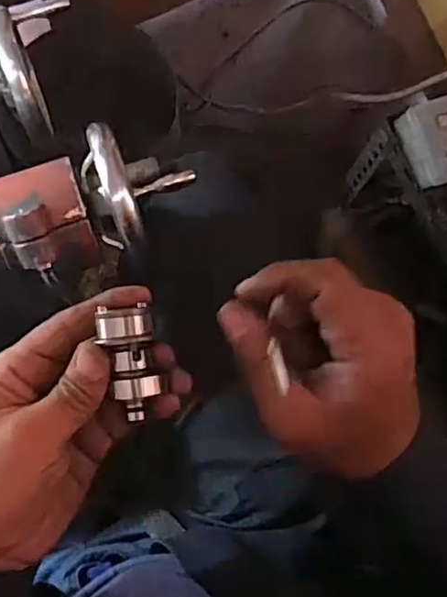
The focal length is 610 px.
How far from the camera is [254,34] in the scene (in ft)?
4.322

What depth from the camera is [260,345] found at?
30.2 cm

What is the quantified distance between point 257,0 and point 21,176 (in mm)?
1110

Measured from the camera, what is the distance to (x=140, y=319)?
300 mm

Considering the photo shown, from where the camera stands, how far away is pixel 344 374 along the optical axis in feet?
0.943

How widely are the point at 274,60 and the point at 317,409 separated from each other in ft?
3.440

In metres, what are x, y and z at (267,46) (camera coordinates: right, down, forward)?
(0.085, -0.518, 1.248)

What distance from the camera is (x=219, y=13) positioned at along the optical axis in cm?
130.9

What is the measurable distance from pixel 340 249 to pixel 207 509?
19.53 inches

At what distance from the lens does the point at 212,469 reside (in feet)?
1.706

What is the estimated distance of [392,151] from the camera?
0.715 metres

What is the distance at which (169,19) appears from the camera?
1.262 metres

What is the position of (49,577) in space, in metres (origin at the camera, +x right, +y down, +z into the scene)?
(-0.140, 0.220, 0.485)

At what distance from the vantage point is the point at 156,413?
0.308m

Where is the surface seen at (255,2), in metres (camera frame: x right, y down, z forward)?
(0.066, -0.654, 1.336)

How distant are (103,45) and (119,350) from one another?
0.768 meters
